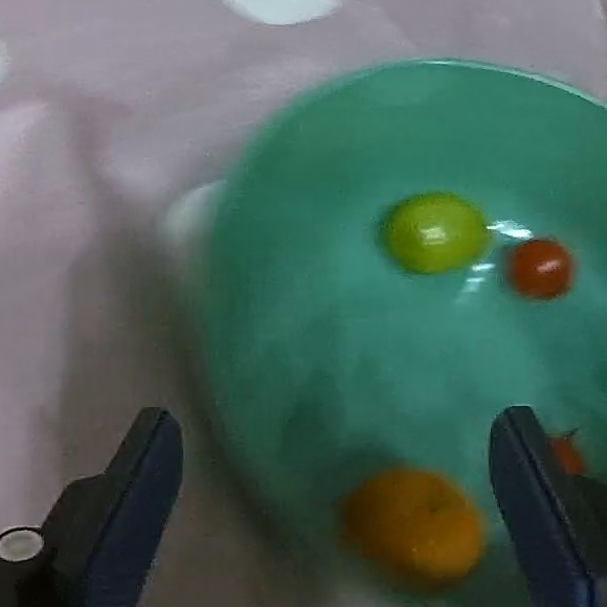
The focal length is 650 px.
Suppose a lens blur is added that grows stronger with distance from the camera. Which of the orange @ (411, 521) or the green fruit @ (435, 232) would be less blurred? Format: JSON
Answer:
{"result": "the orange"}
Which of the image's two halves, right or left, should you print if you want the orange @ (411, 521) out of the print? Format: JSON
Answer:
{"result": "left"}
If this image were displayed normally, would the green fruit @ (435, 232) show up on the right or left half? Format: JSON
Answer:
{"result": "right"}
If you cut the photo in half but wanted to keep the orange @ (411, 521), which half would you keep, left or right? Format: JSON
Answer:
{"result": "right"}
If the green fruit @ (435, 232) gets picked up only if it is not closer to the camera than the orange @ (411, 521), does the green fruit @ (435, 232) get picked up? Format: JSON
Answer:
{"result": "yes"}
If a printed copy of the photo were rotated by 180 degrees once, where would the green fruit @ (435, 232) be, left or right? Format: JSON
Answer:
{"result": "left"}
